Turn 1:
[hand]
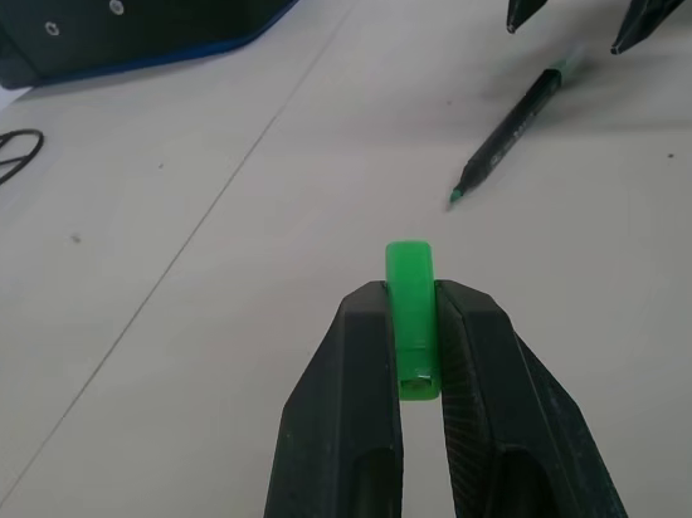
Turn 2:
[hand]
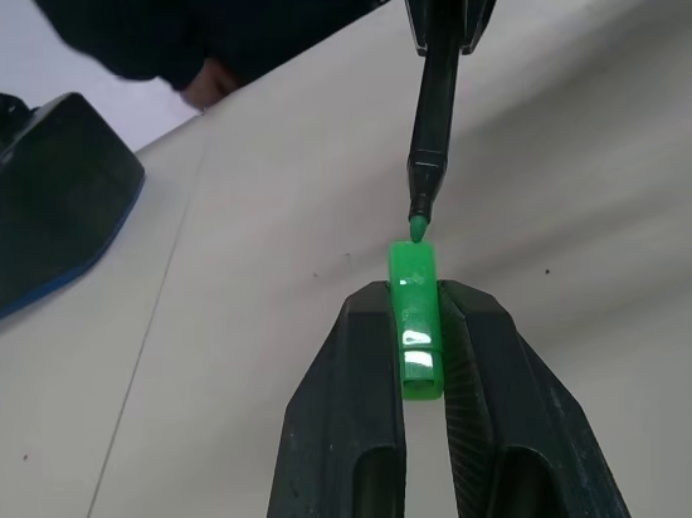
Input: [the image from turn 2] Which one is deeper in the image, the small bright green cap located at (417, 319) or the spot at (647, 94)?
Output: the spot at (647, 94)
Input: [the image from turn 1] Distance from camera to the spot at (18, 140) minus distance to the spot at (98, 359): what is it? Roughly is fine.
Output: ~245 mm
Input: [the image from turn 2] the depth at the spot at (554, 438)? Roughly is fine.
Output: ~60 mm
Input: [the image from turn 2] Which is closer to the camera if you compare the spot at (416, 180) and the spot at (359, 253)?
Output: the spot at (416, 180)
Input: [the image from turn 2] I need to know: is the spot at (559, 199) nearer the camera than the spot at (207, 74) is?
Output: yep
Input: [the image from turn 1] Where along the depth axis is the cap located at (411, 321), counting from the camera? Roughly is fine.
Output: ~91 mm
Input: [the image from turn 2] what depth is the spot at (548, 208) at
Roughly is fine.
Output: ~204 mm
